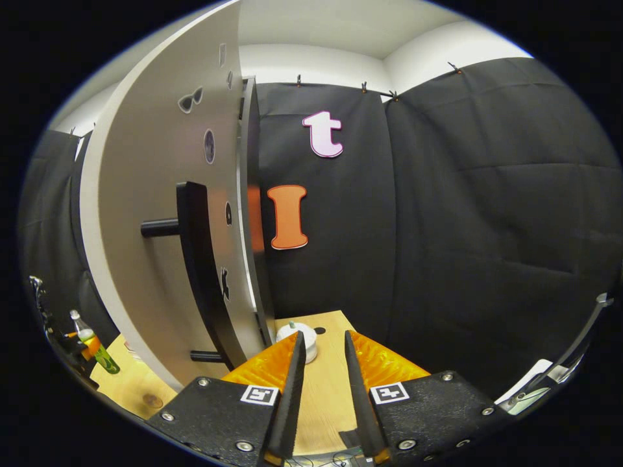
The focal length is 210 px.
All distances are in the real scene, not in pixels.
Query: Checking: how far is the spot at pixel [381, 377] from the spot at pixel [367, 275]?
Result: approx. 90.6 cm
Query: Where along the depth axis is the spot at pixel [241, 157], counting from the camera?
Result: approx. 36.7 cm
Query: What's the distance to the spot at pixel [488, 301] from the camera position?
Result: approx. 50.5 cm
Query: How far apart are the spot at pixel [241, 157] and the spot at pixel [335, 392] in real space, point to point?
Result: approx. 71.4 cm
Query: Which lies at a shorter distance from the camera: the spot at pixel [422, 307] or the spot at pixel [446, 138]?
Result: the spot at pixel [446, 138]
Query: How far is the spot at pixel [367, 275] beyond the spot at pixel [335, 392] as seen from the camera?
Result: approx. 50.8 cm
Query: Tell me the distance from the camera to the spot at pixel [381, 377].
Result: approx. 7.2 cm
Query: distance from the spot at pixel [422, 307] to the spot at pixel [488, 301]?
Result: approx. 33.7 cm
